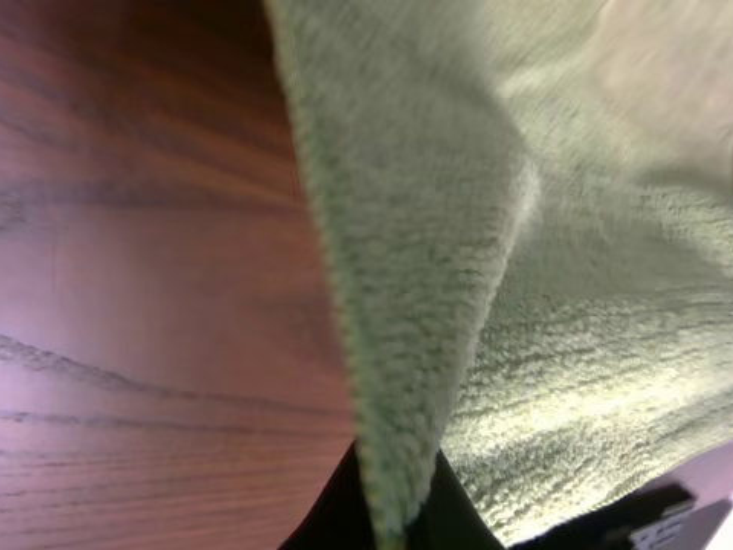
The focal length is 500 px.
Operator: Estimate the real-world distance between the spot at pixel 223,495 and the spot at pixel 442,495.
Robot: 160 mm.
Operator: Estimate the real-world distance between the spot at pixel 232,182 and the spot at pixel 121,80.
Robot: 38 mm.
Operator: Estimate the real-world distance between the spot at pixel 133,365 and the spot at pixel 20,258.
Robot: 45 mm.
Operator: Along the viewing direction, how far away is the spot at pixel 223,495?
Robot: 198 mm.
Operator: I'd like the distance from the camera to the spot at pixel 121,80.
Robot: 123 mm.
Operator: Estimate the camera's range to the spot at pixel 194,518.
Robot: 196 mm.
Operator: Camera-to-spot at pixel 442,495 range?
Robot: 65 mm.
